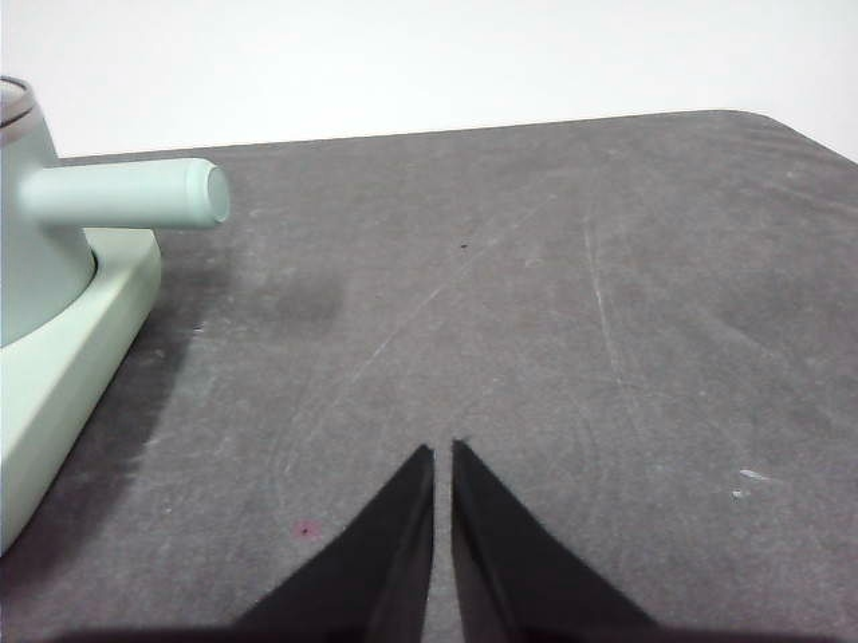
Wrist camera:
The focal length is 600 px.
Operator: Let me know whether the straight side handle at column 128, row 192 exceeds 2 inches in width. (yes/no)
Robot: No
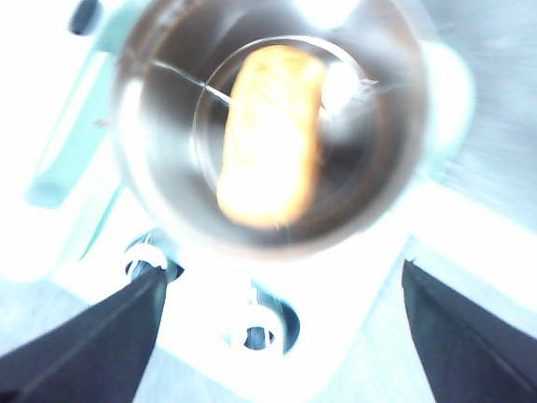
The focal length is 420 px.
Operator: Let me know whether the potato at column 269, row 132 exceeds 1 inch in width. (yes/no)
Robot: Yes
